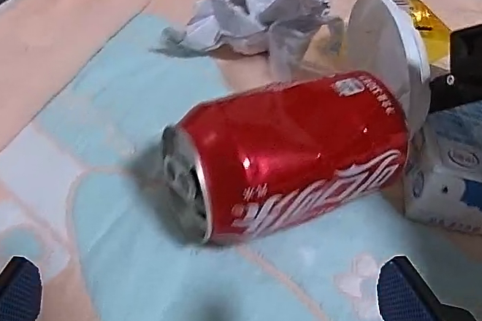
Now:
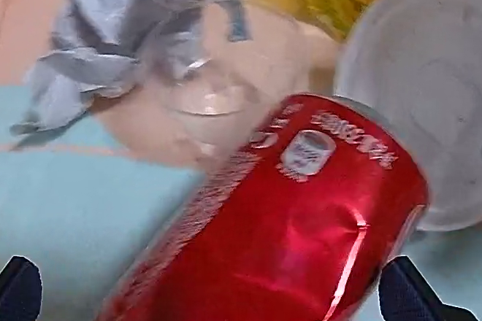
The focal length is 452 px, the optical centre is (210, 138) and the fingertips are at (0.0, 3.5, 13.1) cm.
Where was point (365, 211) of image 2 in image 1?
[367, 125]
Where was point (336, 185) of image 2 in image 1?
[356, 106]
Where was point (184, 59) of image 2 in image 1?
[291, 50]
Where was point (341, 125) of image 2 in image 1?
[372, 84]
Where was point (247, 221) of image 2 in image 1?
[298, 98]
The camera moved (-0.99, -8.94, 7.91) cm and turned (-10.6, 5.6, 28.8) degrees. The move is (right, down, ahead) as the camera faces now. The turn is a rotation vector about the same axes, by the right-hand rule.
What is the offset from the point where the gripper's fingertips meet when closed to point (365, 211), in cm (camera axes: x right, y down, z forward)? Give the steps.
In image 1: (367, 125)
Lens distortion: small
With the camera's turn undone = (367, 125) rotated by (10.6, -5.6, -28.8) degrees = (279, -20)
Shift in y = -20 − 211 = -231 px
Pixels from centre = -20 − 138 = -158 px
Depth = (focal length × move down − pixels from centre × move ahead) ÷ shift = (452 × (-8.94) − (-158) × 7.91) ÷ (-231) = (-4040.88 − (-1249.78)) ÷ (-231) = -2791.1 ÷ (-231) = 12.1 cm
Right of the camera ≈ 4.4 cm
Down from the camera ≈ 2.0 cm
From the fingertips = (right, down, depth) − fingertips = (4.4, 2.0, 12.1) − (0.0, 3.5, 13.1) = (4.4, -1.5, -1.0) cm
If I closed now, would that point be between the fingertips? maybe
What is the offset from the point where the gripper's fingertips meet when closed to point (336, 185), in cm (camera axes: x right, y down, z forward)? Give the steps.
In image 1: (356, 106)
Lens distortion: small
With the camera's turn undone = (356, 106) rotated by (10.6, -5.6, -28.8) degrees = (261, -33)
Shift in y = -33 − 185 = -218 px
Pixels from centre = -33 − 138 = -171 px
Depth = (focal length × move down − pixels from centre × move ahead) ÷ shift = (452 × (-8.94) − (-171) × 7.91) ÷ (-218) = (-4040.88 − (-1352.61)) ÷ (-218) = -2688.27 ÷ (-218) = 12.3 cm
Right of the camera = (x − centre x) × depth ÷ focal length = (336 − 210) × 12.3 ÷ 452 = 3.4 cm
Down from the camera = (y − centre y) × depth ÷ focal length = (185 − 138) × 12.3 ÷ 452 = 1.3 cm
From the fingertips = (right, down, depth) − fingertips = (3.4, 1.3, 12.3) − (0.0, 3.5, 13.1) = (3.4, -2.2, -0.8) cm
If I closed now, would that point be between the fingertips? no
